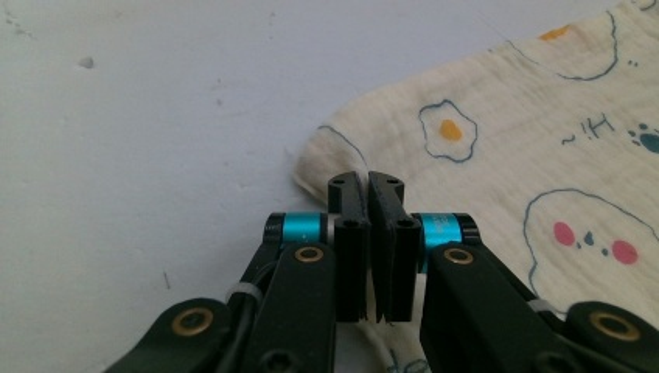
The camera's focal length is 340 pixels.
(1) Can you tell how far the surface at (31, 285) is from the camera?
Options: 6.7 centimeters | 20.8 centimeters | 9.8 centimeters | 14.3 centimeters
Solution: 9.8 centimeters
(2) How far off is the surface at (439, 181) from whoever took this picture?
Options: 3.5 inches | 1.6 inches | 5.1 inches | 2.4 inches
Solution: 5.1 inches
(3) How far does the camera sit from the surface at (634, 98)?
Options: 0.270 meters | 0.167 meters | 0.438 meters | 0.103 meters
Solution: 0.167 meters
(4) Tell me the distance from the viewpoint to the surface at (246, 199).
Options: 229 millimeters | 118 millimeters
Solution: 118 millimeters
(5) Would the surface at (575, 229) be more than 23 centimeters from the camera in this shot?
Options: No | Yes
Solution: No
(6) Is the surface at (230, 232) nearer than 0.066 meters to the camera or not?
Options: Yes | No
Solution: No
